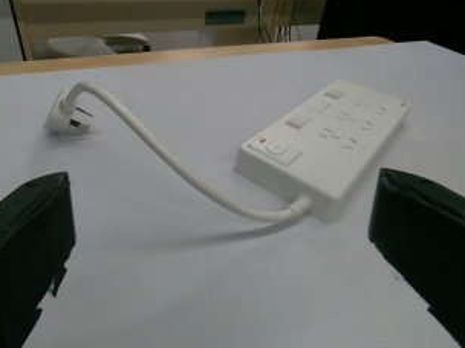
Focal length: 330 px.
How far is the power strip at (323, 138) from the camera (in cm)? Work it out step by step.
Physical span ≈ 8.8 cm
Opposite edges: (289, 113), (366, 170)
Apparent span = √((366 − 289)² + (170 − 113)²) = 96 px
Depth = focal length × physical span / apparent span = 330 × 8.8 / 96 = 30.3 cm
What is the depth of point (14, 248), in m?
0.06
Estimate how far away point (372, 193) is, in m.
0.27
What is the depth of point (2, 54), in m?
1.22
